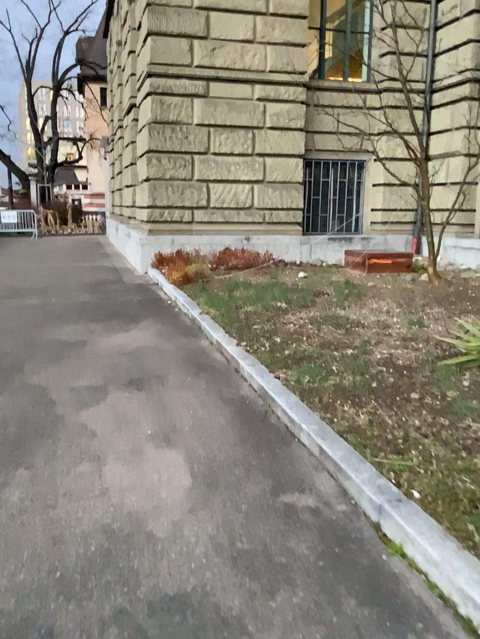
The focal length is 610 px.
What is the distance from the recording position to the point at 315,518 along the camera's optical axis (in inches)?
110

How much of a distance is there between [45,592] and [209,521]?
768 millimetres

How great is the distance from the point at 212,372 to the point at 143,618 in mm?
2907

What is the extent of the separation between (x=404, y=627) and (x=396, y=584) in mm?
235

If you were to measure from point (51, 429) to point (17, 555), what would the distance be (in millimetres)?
1359

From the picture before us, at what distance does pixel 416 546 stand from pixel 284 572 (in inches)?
20.8

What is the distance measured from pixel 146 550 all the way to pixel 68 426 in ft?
4.92

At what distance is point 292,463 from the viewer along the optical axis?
3.35 meters

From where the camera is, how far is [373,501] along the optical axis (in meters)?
2.76

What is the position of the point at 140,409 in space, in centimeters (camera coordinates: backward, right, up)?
(-414, -67, -61)

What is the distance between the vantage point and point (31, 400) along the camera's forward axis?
426 cm

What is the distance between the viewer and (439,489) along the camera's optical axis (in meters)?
2.91

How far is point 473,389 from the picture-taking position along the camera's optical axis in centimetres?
417

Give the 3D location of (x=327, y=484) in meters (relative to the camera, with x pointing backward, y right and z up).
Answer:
(-3.11, 0.44, -0.83)

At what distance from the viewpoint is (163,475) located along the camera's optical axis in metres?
3.19

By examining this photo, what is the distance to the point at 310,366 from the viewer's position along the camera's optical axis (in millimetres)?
4726

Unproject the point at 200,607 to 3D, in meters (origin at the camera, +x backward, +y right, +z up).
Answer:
(-2.19, -0.14, -1.02)

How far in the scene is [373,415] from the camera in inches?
149
